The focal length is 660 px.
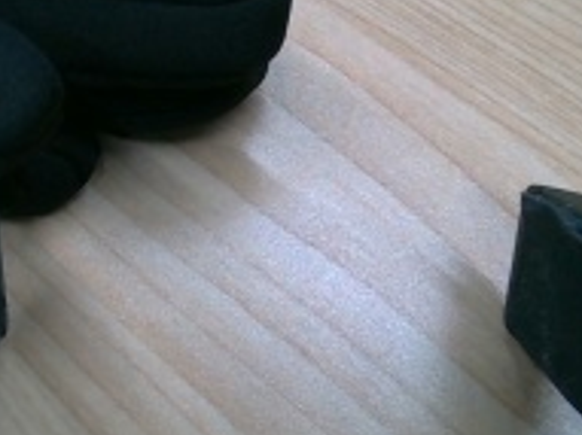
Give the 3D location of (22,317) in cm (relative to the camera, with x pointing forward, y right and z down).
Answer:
(9.9, -4.2, 1.6)

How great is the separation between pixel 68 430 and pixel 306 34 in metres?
0.084

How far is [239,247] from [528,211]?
1.70 inches

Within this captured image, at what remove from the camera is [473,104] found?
12.8 centimetres

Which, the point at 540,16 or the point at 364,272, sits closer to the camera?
the point at 364,272

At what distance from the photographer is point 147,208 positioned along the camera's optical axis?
110 millimetres

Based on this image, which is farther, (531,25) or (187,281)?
(531,25)

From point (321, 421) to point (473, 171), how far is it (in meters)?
0.052

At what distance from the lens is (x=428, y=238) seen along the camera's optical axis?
11.4cm

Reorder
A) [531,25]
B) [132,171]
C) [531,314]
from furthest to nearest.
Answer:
[531,25]
[132,171]
[531,314]

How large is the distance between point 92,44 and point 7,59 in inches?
0.76

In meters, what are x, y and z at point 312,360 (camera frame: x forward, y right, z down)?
(0.102, 0.003, 0.021)

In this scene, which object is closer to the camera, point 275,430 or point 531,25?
point 275,430

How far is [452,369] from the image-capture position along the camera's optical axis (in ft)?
0.344

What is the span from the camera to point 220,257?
0.353 feet

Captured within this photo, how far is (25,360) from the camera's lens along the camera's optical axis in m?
0.096

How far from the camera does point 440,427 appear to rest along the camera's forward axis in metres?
0.101

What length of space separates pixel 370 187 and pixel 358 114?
0.60 inches

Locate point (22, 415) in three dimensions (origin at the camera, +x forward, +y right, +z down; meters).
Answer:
(0.093, -0.039, 0.029)

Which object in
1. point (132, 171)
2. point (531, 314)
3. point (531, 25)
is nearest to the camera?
point (531, 314)

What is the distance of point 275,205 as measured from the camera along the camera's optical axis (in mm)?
113

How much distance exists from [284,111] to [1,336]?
62 millimetres

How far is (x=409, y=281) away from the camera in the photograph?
0.110 meters
